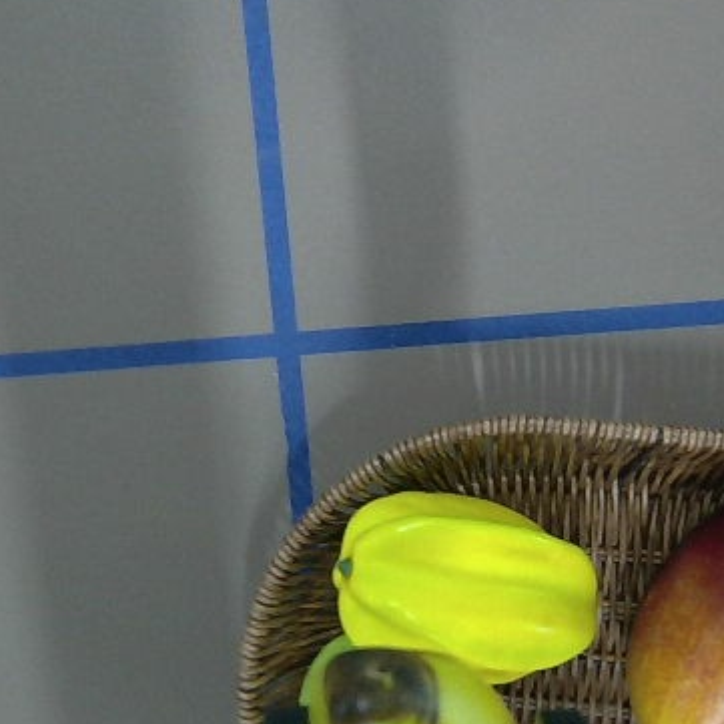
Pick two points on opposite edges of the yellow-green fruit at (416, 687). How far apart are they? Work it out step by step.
Real size ≈ 3.3 cm
Endpoints: (303, 687), (492, 687)
Size in pixels = 492 - 303 = 189 px
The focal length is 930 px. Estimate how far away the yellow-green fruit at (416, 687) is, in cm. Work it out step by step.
Distance from the camera = focal length · real size / size in pixels = 930 · 3.3 / 189 = 16.2 cm
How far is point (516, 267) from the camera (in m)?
0.376
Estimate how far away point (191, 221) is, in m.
0.378
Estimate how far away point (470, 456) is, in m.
0.361
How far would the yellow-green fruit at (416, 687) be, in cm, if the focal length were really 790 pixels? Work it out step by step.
Distance from the camera = focal length · real size / size in pixels = 790 · 3.3 / 189 = 13.8 cm
